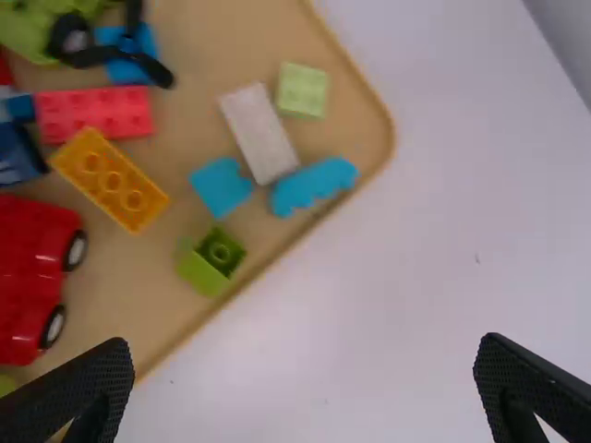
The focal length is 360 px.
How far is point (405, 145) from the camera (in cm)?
29.4
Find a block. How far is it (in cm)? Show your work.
Pixel: (90, 163)
Edges: (68, 142), (152, 219)
Size in pixels = sqrt((152 - 68)**2 + (219 - 142)**2) = 114 px
Real size ~ 6.5 cm
Depth = focal length * real size / size in pixels = 360 * 6.5 / 114 = 20.5 cm
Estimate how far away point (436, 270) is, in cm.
30.1
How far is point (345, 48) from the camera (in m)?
0.266
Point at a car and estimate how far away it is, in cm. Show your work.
Pixel: (43, 239)
Edges: (43, 203), (43, 351)
Size in pixels = 351 - 203 = 148 px
Real size ~ 8.5 cm
Depth = focal length * real size / size in pixels = 360 * 8.5 / 148 = 20.7 cm
